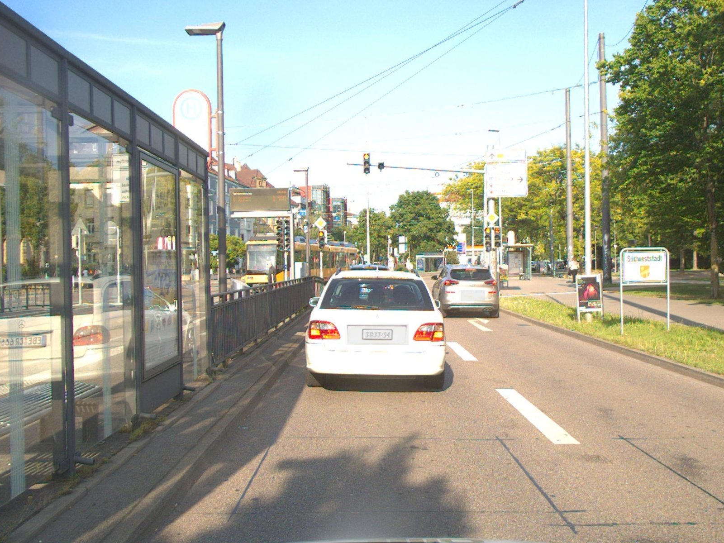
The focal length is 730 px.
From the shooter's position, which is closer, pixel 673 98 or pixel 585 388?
pixel 585 388

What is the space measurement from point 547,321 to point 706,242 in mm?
11148

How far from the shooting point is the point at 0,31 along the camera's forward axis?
3.84 m

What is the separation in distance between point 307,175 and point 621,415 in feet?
63.5

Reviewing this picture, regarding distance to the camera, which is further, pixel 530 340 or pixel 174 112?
pixel 530 340

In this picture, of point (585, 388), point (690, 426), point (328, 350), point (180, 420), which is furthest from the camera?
point (585, 388)

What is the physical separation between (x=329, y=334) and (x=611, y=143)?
28990 mm

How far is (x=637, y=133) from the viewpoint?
27.1 meters

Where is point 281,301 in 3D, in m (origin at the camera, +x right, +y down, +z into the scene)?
(-1.78, 0.63, 16.28)

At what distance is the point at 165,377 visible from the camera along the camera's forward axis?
6.83 meters

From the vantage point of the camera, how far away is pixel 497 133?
4132 cm

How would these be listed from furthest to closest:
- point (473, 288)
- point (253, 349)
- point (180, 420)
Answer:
point (473, 288) → point (253, 349) → point (180, 420)

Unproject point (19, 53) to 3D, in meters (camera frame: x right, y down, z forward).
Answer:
(-1.85, -1.12, 4.00)

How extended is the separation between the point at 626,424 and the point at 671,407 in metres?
1.25

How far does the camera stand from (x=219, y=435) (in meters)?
6.51

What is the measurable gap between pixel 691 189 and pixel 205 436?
2412 centimetres

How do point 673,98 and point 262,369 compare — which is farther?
point 673,98

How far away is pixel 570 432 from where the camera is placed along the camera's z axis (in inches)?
272

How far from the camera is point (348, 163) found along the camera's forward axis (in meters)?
31.2

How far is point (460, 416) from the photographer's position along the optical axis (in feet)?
25.0

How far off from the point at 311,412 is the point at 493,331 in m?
10.5

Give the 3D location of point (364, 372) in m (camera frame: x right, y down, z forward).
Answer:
(0.02, 1.09, 8.34)

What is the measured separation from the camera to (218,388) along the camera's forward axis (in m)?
8.39
